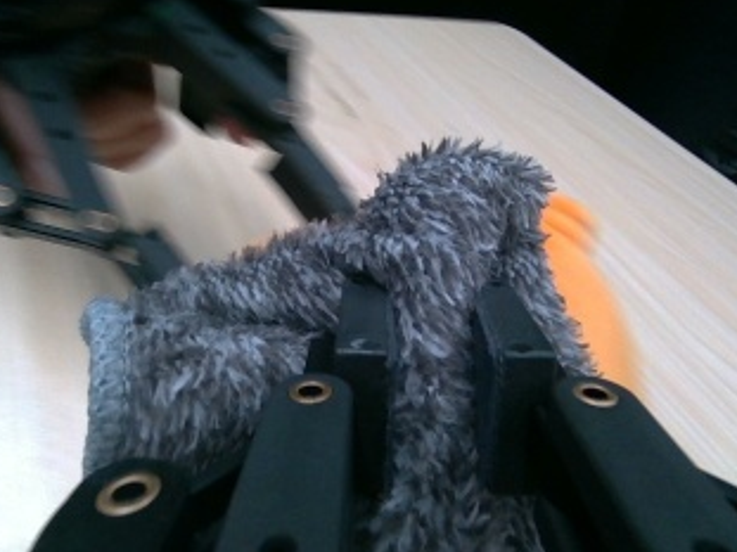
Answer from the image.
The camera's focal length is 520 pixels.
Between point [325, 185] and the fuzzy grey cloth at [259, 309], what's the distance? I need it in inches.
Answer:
Roughly 2.7 in.
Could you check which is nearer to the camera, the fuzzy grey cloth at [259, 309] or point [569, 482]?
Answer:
Point [569, 482] is closest.
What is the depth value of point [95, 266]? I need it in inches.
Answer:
9.5 in, roughly.
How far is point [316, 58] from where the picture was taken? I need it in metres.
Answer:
0.454 m or so.
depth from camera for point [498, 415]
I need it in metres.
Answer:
0.075 m, roughly.
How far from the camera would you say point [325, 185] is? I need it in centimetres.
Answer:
Approximately 15.2 cm.
